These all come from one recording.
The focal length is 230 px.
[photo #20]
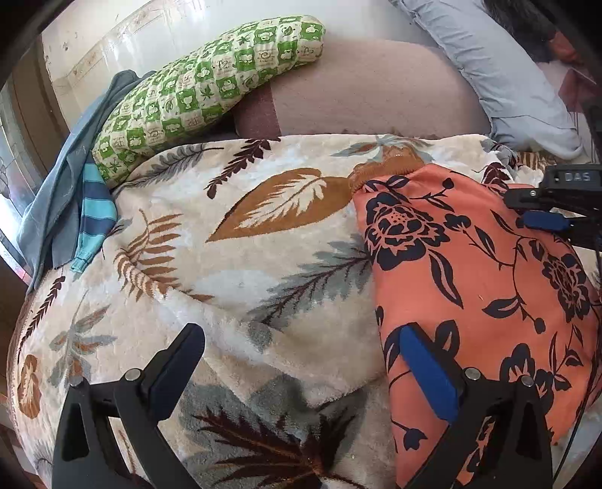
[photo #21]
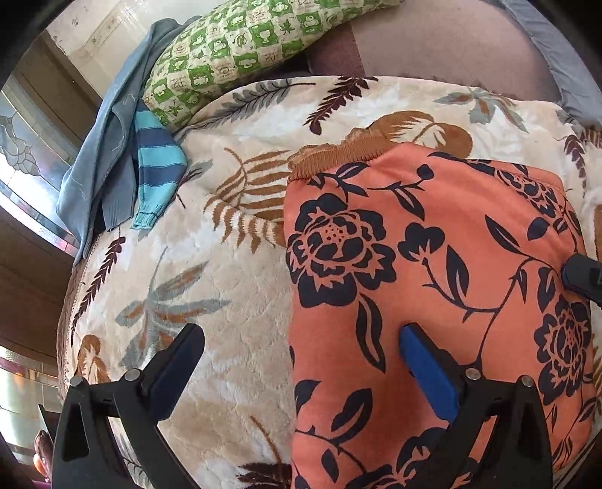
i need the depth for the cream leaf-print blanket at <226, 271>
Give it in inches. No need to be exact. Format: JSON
{"value_in": 8}
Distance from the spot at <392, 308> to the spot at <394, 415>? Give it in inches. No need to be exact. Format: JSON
{"value_in": 2}
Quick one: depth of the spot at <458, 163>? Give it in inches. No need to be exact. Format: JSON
{"value_in": 5}
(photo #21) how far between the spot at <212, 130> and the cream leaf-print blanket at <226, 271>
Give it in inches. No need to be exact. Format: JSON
{"value_in": 10}
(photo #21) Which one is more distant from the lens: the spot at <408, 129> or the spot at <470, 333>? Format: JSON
{"value": "spot at <408, 129>"}
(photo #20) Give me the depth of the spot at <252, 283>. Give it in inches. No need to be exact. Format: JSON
{"value_in": 8}
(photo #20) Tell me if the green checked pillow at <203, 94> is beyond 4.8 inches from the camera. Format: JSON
{"value": true}
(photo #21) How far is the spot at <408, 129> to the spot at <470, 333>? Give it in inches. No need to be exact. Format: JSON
{"value_in": 9}
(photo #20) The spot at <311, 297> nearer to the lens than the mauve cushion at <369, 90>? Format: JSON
{"value": true}
